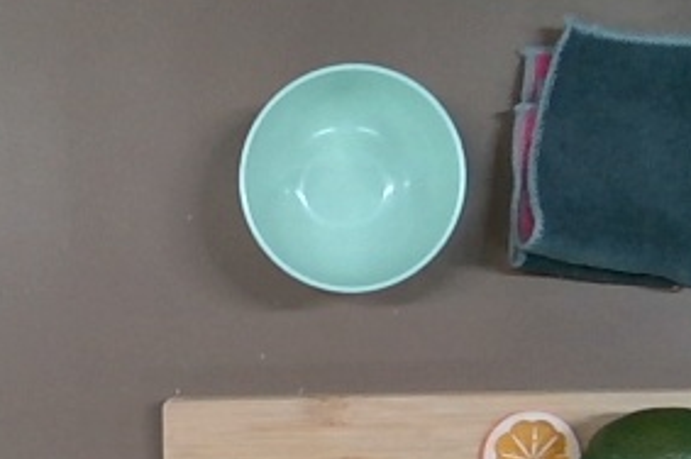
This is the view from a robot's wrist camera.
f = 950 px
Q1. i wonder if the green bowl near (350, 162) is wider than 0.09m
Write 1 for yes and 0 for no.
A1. 1

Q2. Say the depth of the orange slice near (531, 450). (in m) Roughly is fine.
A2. It's roughly 0.55m from the lens.

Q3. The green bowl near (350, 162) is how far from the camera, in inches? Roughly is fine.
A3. Looks like 21in.

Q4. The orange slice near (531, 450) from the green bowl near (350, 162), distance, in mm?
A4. Around 196mm, point to point.

